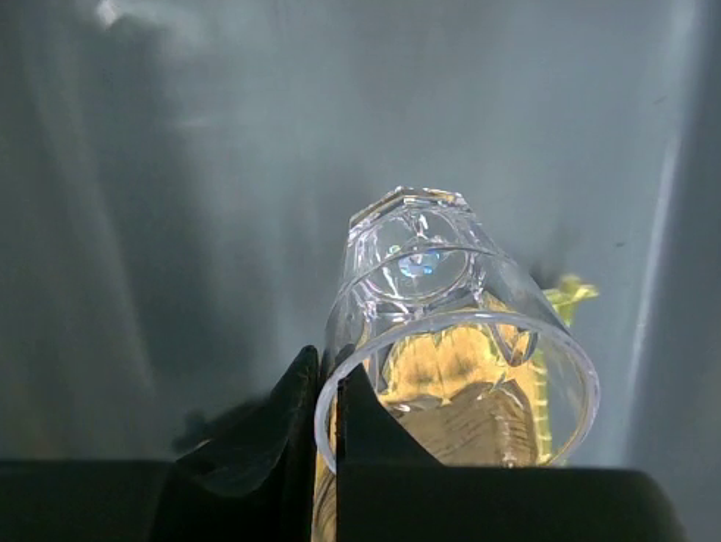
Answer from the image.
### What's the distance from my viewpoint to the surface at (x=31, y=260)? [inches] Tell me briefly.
The surface at (x=31, y=260) sits about 8.2 inches away.

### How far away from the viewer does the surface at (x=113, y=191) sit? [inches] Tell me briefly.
Roughly 8.2 inches from the viewpoint.

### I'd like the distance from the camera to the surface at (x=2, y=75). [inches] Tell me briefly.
Depth: 7.2 inches.

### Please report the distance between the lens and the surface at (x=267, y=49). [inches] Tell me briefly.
Roughly 8.5 inches from the viewpoint.

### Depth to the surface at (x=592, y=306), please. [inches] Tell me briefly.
The camera is 13.8 inches from the surface at (x=592, y=306).

